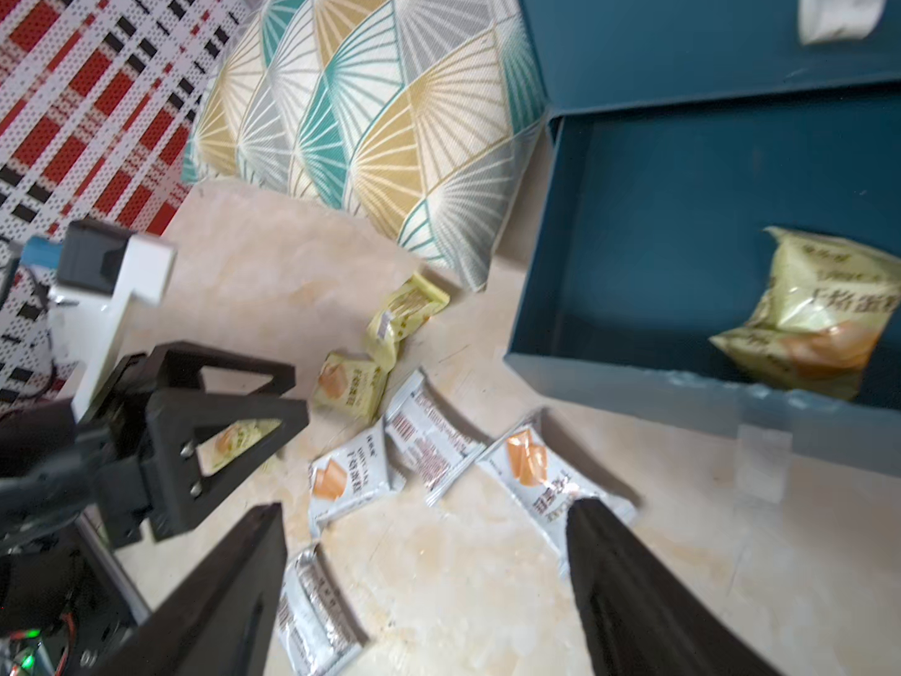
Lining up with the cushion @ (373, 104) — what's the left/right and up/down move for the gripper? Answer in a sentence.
Shift it 0.036 metres left and 0.071 metres up.

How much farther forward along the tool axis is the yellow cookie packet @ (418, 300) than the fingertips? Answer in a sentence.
That'd be 0.252 metres.

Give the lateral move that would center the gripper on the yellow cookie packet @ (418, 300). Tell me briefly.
Looks like 0.003 metres left.

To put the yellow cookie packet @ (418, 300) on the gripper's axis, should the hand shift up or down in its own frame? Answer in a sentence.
You'd move down.

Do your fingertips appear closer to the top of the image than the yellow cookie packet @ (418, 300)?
No.

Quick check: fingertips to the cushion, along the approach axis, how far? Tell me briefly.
Around 0.267 metres forward.

